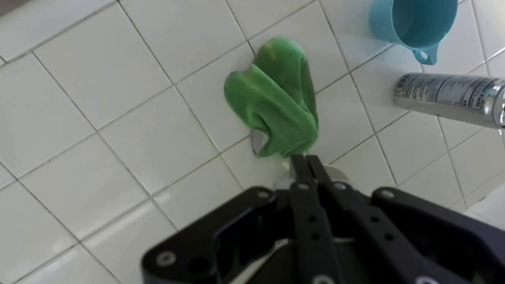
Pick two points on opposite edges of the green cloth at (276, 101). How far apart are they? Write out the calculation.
Real size ≈ 11.1 cm
Opposite edges: (242, 120), (312, 82)
Size in pixels = sqrt((312 - 242)^2 + (120 - 82)^2) = 80 px
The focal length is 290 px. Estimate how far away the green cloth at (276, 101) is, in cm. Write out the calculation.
Depth = focal length * real size / size in pixels = 290 * 11.1 / 80 = 40.2 cm
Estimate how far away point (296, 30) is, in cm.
38.6
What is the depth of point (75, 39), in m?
0.331
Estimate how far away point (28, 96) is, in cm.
33.5
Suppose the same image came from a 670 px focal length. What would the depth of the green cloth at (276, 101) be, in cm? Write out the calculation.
Depth = focal length * real size / size in pixels = 670 * 11.1 / 80 = 93.0 cm
